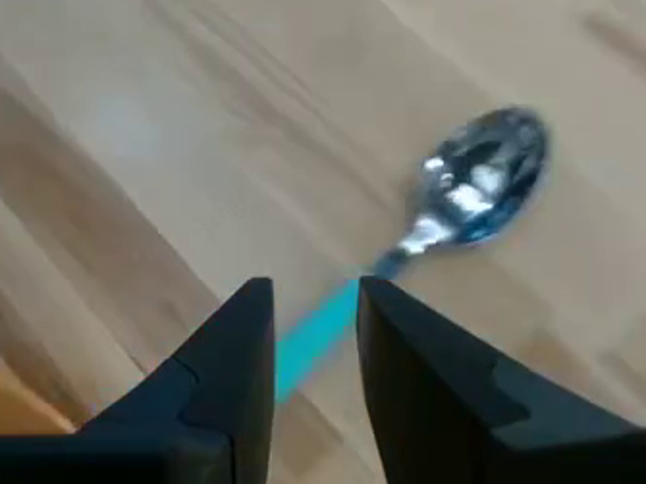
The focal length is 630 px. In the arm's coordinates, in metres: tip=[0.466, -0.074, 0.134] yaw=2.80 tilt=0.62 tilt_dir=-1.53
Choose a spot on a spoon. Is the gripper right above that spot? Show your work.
Spoon: pixel (484, 166)
Where the gripper would land: (384, 318)
Error right in the picture ≈ 0.041 m
Error up in the picture ≈ 0.057 m
Picture right, in the arm's axes = (cos(yaw), sin(yaw)) = (cos(2.80), sin(2.80)) = (-0.942, 0.335)
Picture up, in the arm's axes = (-sin(yaw), cos(yaw)) = (-0.335, -0.942)
Move = error right * picture right + error up * picture up = 0.041 * (-0.942, 0.335) + 0.057 * (-0.335, -0.942) = (-0.058, -0.040) m
Goal = tip + move = (0.466, -0.074) + (-0.058, -0.040) = (0.408, -0.114) m
Length of the move = sqrt((-0.058)^2 + (-0.040)^2) = 0.070 m
Lined up (within 0.02 m)? 0.070 >= 0.02, so no
